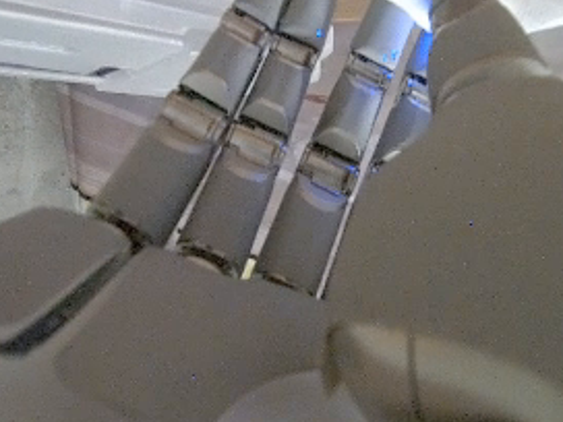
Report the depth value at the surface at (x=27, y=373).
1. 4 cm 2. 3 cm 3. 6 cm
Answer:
3
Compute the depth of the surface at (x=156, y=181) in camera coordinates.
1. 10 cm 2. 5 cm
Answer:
1
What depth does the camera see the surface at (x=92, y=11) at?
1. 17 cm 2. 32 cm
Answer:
1
